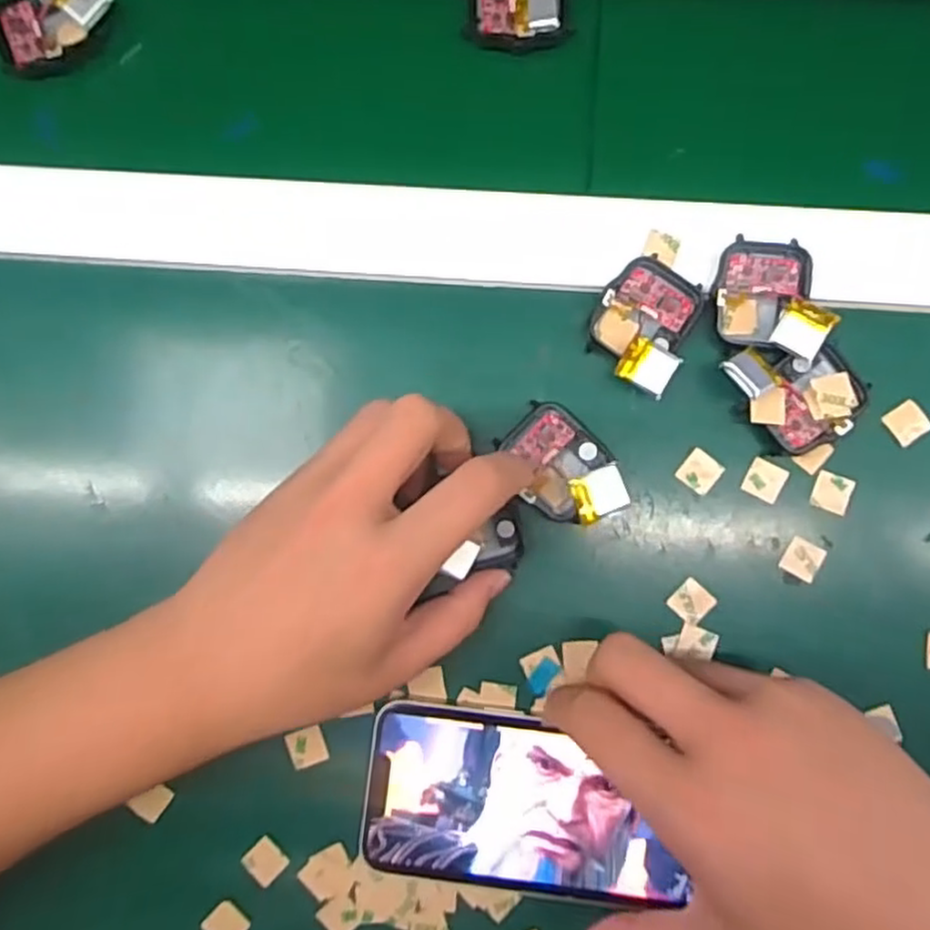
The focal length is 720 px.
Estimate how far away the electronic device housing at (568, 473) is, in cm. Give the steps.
Edge pixels: (531, 404), (630, 504)
Physical size ≈ 5.8 cm
Apparent size = √((630 - 531)² + (504 - 404)²) = 141 px
Distance from the camera = focal length × physical size / apparent size = 720 × 5.8 / 141 = 29.6 cm
